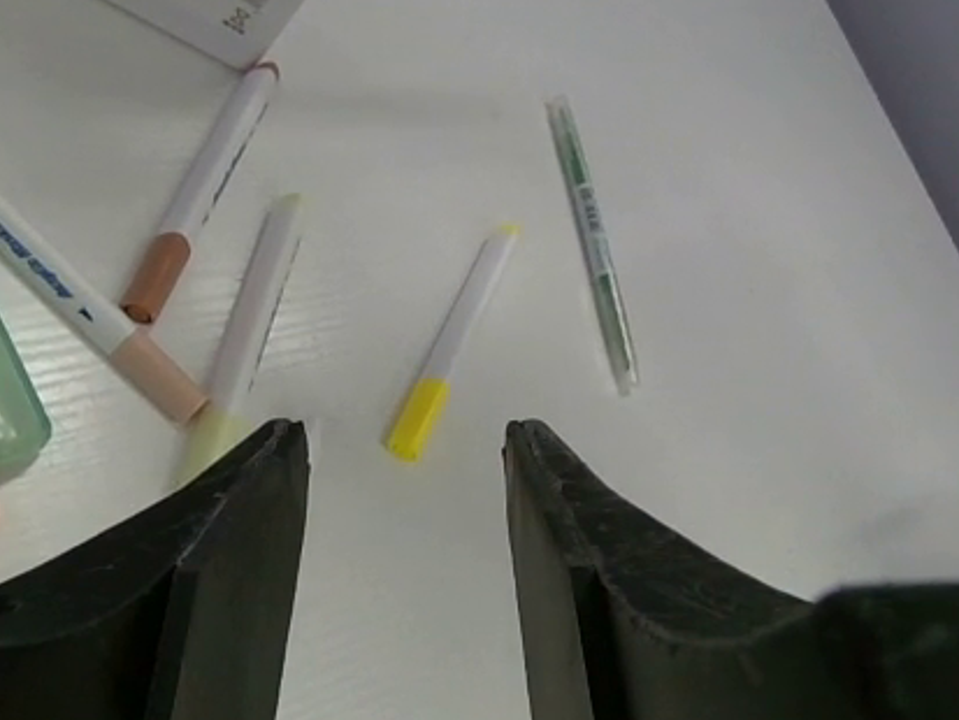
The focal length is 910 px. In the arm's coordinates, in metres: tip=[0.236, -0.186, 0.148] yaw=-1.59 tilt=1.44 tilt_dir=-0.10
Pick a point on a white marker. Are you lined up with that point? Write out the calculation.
White marker: pixel (38, 263)
Spot straight below the gripper: (144, 610)
Error right in the picture ≈ -0.050 m
Error up in the picture ≈ 0.092 m
Picture right, in the arm's axes = (cos(yaw), sin(yaw)) = (cos(-1.59), sin(-1.59)) = (-0.019, -1.000)
Picture up, in the arm's axes = (-sin(yaw), cos(yaw)) = (1.000, -0.019)
Move = error right × picture right + error up × picture up = -0.050 × (-0.019, -1.000) + 0.092 × (1.000, -0.019) = (0.093, 0.048) m
New position = tip + move = (0.236, -0.186) + (0.093, 0.048) = (0.329, -0.138) m
Distance to move = √(0.093² + 0.048²) = 0.105 m
Lined up (within 0.02 m)? 0.105 ≥ 0.02, so no
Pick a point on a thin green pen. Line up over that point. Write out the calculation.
Thin green pen: pixel (590, 242)
Spot straight below the gripper: (144, 610)
Error right in the picture ≈ 0.176 m
Error up in the picture ≈ 0.189 m
Picture right, in the arm's axes = (cos(yaw), sin(yaw)) = (cos(-1.59), sin(-1.59)) = (-0.019, -1.000)
Picture up, in the arm's axes = (-sin(yaw), cos(yaw)) = (1.000, -0.019)
Move = error right × picture right + error up × picture up = 0.176 × (-0.019, -1.000) + 0.189 × (1.000, -0.019) = (0.186, -0.180) m
New position = tip + move = (0.236, -0.186) + (0.186, -0.180) = (0.422, -0.366) m
Distance to move = √(0.186² + (-0.180)²) = 0.259 m
Lined up to begin with (within 0.02 m)? 0.259 ≥ 0.02, so no
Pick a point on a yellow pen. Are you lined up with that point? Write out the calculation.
Yellow pen: pixel (451, 342)
Spot straight below the gripper: (144, 610)
Error right in the picture ≈ 0.098 m
Error up in the picture ≈ 0.112 m
Picture right, in the arm's axes = (cos(yaw), sin(yaw)) = (cos(-1.59), sin(-1.59)) = (-0.019, -1.000)
Picture up, in the arm's axes = (-sin(yaw), cos(yaw)) = (1.000, -0.019)
Move = error right × picture right + error up × picture up = 0.098 × (-0.019, -1.000) + 0.112 × (1.000, -0.019) = (0.110, -0.100) m
New position = tip + move = (0.236, -0.186) + (0.110, -0.100) = (0.346, -0.286) m
Distance to move = √(0.110² + (-0.100)²) = 0.149 m
Lined up (within 0.02 m)? 0.149 ≥ 0.02, so no
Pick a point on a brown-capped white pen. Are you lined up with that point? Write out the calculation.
Brown-capped white pen: pixel (205, 193)
Spot straight below the gripper: (144, 610)
Error right in the picture ≈ -0.006 m, ignoring height (the point only appears right of the landing spot because of the viewpoint)
Error up in the picture ≈ 0.135 m
Picture right, in the arm's axes = (cos(yaw), sin(yaw)) = (cos(-1.59), sin(-1.59)) = (-0.019, -1.000)
Picture up, in the arm's axes = (-sin(yaw), cos(yaw)) = (1.000, -0.019)
Move = error right × picture right + error up × picture up = -0.006 × (-0.019, -1.000) + 0.135 × (1.000, -0.019) = (0.135, 0.003) m
New position = tip + move = (0.236, -0.186) + (0.135, 0.003) = (0.371, -0.183) m
Distance to move = √(0.135² + 0.003²) = 0.135 m
Lined up (within 0.02 m)? 0.135 ≥ 0.02, so no
